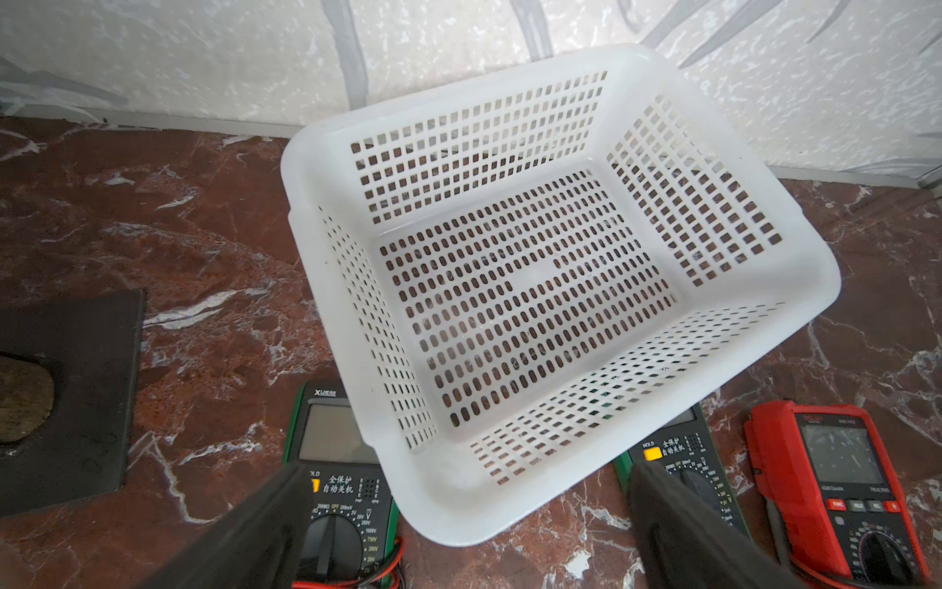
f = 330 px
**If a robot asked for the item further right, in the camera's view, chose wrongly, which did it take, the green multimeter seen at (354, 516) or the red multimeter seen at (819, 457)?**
the green multimeter

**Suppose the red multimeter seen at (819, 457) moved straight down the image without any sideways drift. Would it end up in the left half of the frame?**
no

